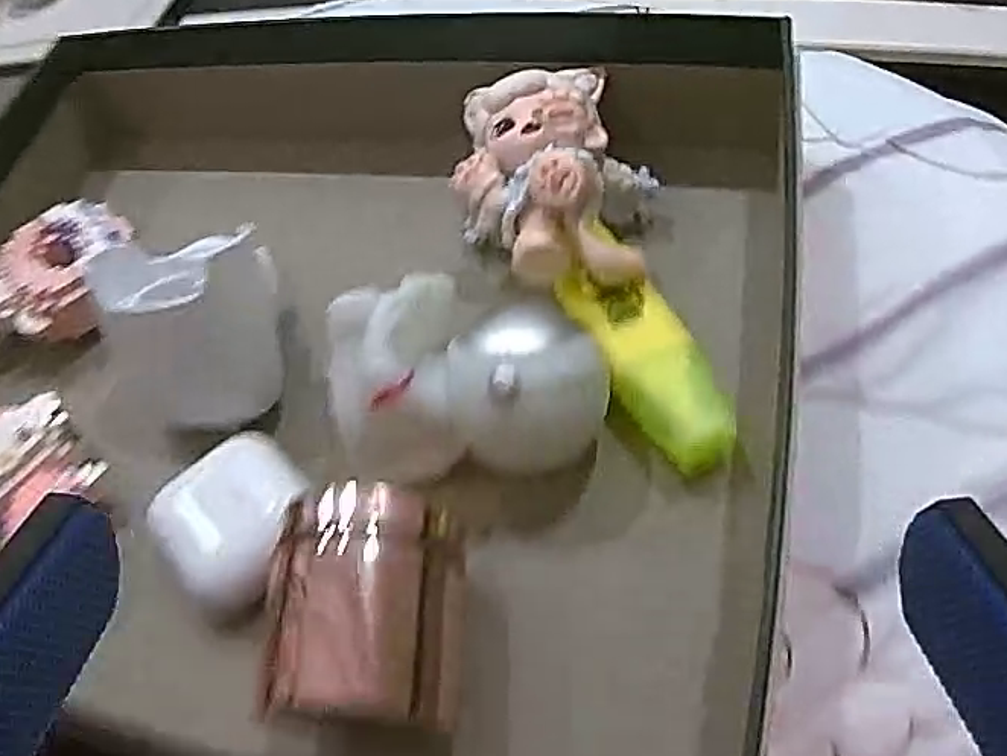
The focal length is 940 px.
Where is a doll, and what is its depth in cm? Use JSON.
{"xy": [540, 177], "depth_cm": 25.0}
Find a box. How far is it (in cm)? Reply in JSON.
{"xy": [616, 644], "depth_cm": 21.4}
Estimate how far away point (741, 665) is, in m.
0.20
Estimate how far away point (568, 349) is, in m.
0.22
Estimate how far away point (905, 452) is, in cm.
23.3
